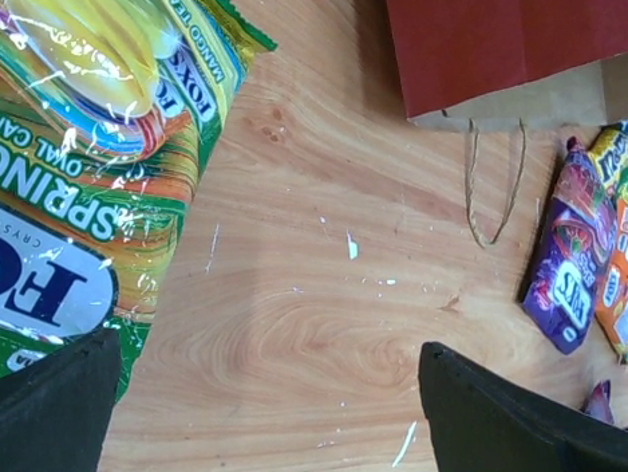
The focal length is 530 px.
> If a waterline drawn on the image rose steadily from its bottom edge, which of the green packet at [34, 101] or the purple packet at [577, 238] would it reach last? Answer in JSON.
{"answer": "the green packet"}
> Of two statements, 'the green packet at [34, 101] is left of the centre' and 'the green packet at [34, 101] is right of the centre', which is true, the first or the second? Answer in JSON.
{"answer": "the first"}
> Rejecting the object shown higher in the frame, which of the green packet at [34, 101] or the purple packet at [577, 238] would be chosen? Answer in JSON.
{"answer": "the purple packet"}
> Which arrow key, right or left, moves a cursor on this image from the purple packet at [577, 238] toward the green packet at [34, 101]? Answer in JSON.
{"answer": "left"}
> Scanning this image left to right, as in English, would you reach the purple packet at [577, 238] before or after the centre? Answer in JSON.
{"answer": "after"}
